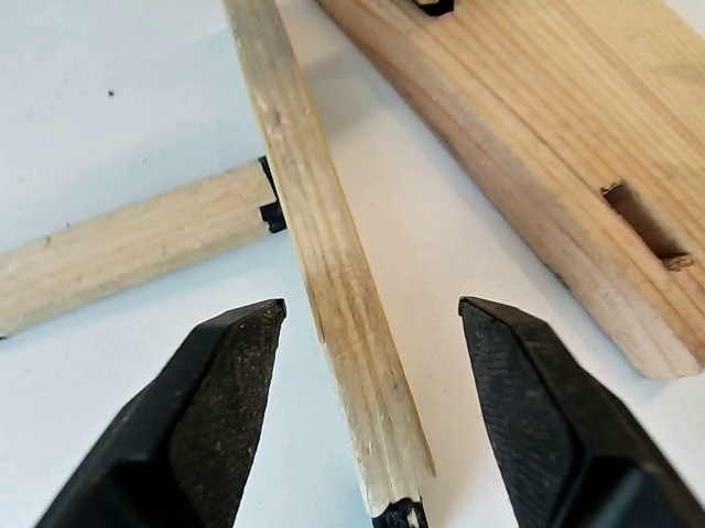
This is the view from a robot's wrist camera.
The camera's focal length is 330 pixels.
Q: Tell me if the point at (332, 329) is farther away than the point at (256, 265). True or false?
A: false
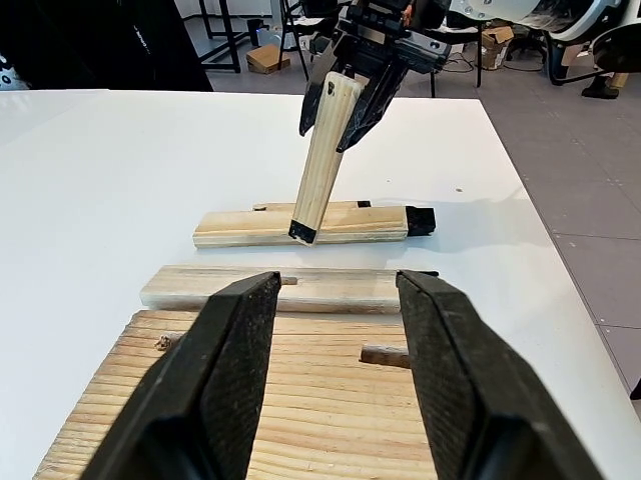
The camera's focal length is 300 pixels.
Q: Tell me if the point at (439, 311) is farther away than the point at (336, 421). True or false?
A: false
